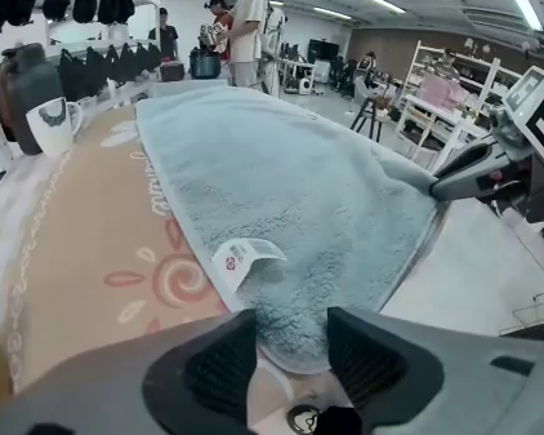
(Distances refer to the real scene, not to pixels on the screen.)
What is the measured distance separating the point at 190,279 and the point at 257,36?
5.977 ft

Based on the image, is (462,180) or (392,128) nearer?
(462,180)

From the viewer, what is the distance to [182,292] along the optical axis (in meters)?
0.121

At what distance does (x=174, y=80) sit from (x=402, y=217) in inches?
72.97

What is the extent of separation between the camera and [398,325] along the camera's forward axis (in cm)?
6.1

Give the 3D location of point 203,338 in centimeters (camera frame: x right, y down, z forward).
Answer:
(-2.6, 4.4, 6.4)

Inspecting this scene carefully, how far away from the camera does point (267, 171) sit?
22.2 centimetres

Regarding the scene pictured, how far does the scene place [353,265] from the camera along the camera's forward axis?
14.1 centimetres

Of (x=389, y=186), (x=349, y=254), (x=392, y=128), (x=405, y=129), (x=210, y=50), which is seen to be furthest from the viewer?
(x=392, y=128)

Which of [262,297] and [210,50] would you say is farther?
[210,50]

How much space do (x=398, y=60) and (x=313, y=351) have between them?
6512mm

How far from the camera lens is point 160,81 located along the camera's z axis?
1.305 metres

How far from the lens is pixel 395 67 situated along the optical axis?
12.801ft

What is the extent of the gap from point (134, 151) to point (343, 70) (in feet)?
21.278

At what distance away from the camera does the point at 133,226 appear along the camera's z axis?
0.516ft

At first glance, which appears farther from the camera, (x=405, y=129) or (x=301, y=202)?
(x=405, y=129)

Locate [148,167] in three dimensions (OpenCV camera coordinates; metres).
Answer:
(-0.157, -0.063, 0.224)

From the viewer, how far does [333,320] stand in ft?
0.290

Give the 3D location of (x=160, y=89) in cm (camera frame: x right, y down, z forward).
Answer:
(-91.7, -101.8, 130.0)

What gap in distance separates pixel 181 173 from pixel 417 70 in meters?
5.542

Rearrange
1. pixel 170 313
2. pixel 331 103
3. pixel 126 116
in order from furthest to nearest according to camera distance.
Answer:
1. pixel 331 103
2. pixel 126 116
3. pixel 170 313

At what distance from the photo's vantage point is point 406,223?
170 mm

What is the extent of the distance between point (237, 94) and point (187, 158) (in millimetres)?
388
